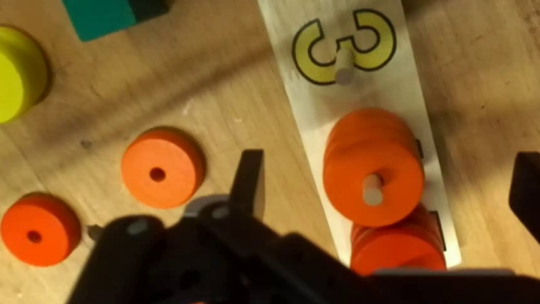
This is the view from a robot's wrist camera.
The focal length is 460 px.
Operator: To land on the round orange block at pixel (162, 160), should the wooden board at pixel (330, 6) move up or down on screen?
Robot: down
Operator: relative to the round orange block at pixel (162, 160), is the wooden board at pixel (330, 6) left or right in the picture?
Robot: right
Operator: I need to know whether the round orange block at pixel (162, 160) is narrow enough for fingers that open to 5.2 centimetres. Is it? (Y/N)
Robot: Y
